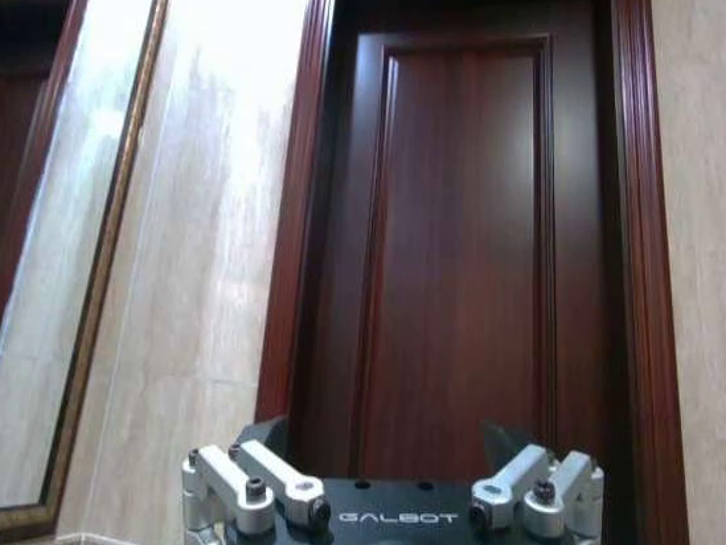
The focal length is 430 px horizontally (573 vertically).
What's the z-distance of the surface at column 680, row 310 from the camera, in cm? 80.2cm, roughly.
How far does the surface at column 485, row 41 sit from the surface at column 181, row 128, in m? About 0.834m apart.
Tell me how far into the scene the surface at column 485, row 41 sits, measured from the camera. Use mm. 1144mm from the camera.
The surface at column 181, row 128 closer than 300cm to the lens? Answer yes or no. yes
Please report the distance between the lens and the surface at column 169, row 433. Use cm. Maybe 95.3cm.
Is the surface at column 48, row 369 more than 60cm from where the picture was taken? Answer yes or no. yes
